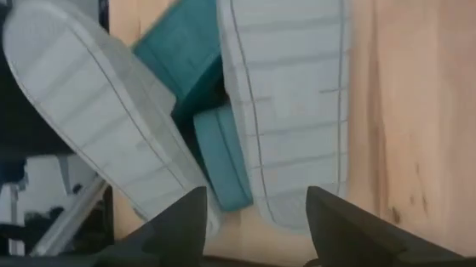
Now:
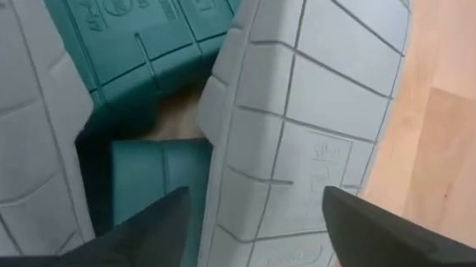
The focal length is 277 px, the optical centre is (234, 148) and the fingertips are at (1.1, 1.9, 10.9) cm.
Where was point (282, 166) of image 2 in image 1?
[257, 89]
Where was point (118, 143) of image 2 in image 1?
[196, 114]
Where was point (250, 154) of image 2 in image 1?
[238, 92]
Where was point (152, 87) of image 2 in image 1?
[204, 80]
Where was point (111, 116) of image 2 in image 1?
[190, 101]
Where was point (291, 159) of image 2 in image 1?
[262, 83]
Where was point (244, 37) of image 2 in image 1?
[220, 36]
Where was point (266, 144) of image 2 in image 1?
[239, 82]
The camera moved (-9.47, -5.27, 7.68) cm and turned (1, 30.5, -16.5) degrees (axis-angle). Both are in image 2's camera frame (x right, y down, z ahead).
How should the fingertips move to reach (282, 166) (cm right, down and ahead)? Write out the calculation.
Match in image 1: (257, 89)
Lens distortion: small
Corrected for the turn = (257, 89) rotated by (-1, -30.5, 16.5) degrees = (121, 76)
Shift in x = 121 - 282 = -161 px
Pixels from centre = 121 - 234 = -113 px
Depth = (focal length · move right - pixels from centre · move ahead) / shift = (277 · (-9.47) - (-113) · 7.68) / (-161) = (-2623.19 - (-867.84)) / (-161) = -1755.35 / (-161) = 10.9 cm
Right of the camera = (x - centre x) · depth / focal length = (282 - 234) · 10.9 / 277 = 1.9 cm
Down from the camera = (y - centre y) · depth / focal length = (166 - 148) · 10.9 / 277 = 0.7 cm
Offset = (right, down, depth) - fingertips = (1.9, 0.7, 10.9) - (1.1, 1.9, 10.9) = (0.8, -1.2, 0.0) cm
Would the fingertips close on that exact spot? maybe
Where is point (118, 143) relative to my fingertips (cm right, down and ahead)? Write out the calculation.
Match in image 1: (196, 114)
Lens distortion: small
Corrected for the turn = (196, 114) rotated by (-1, -30.5, 16.5) degrees = (33, 75)
Shift in x = 33 - 118 = -85 px
Pixels from centre = 33 - 234 = -201 px
Depth = (focal length · move right - pixels from centre · move ahead) / shift = (277 · (-9.47) - (-201) · 7.68) / (-85) = (-2623.19 - (-1543.68)) / (-85) = -1079.51 / (-85) = 12.7 cm
Right of the camera = (x - centre x) · depth / focal length = (118 - 234) · 12.7 / 277 = -5.3 cm
Down from the camera = (y - centre y) · depth / focal length = (143 - 148) · 12.7 / 277 = -0.2 cm
Offset = (right, down, depth) - fingertips = (-5.3, -0.2, 12.7) - (1.1, 1.9, 10.9) = (-6.4, -2.1, 1.8) cm
Would the fingertips close on that exact spot? no
